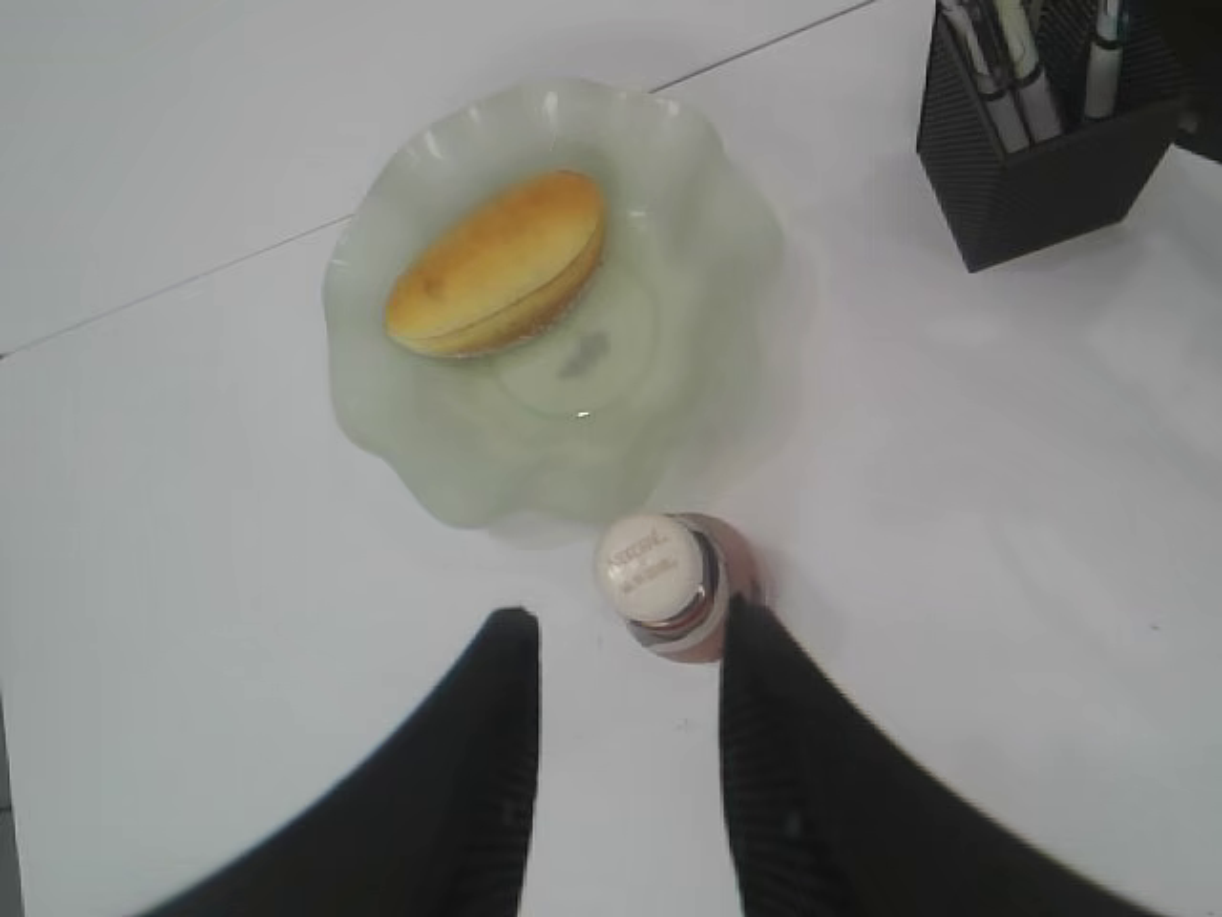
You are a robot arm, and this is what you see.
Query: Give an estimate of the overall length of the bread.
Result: 4.6 inches
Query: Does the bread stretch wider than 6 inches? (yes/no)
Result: no
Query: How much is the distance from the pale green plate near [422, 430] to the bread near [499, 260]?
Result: 3.5 inches
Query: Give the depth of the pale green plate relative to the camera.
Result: 17.6 inches
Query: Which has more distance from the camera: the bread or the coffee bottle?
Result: the bread
